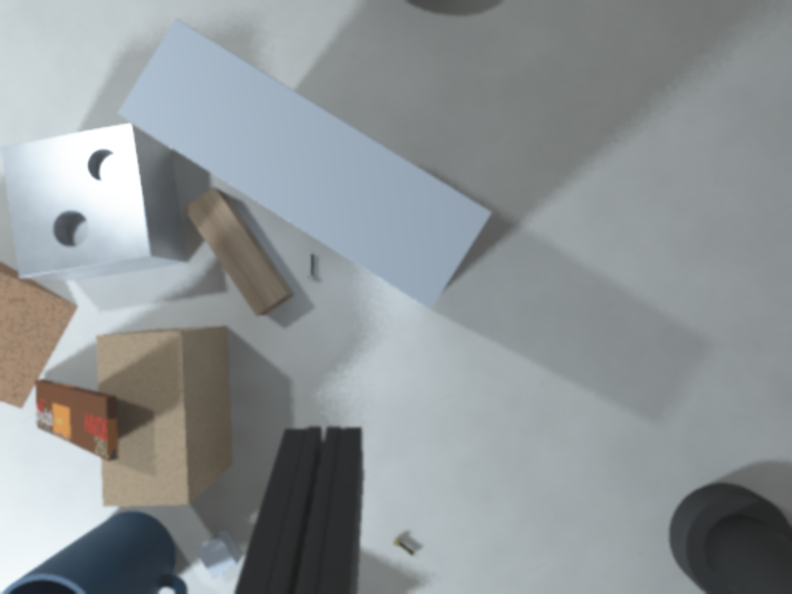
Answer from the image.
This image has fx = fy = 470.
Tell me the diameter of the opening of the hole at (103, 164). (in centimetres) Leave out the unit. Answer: 2.7
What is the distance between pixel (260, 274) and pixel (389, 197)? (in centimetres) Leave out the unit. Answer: 17.9
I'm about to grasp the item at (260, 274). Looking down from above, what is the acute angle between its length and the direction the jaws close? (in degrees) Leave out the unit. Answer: 56
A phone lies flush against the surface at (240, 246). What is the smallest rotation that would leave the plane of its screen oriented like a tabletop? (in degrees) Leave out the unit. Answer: 0
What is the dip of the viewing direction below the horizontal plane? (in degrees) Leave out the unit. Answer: 87
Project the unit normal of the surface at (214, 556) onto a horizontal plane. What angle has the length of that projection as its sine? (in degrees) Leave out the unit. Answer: 0
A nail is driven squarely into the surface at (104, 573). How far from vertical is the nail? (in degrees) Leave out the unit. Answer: 89
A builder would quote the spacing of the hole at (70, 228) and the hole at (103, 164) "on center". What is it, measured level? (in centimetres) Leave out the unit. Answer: 5.5
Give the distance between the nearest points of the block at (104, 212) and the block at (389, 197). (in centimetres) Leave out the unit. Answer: 4.8
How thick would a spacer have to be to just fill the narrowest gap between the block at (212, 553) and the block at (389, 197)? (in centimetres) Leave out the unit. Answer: 25.6
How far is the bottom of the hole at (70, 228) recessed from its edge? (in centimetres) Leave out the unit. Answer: 1.4
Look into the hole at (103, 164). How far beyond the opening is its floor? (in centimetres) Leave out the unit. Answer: 1.0
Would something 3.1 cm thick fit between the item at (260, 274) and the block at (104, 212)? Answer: nope
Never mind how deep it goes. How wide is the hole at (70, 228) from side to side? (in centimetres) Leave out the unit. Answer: 2.8
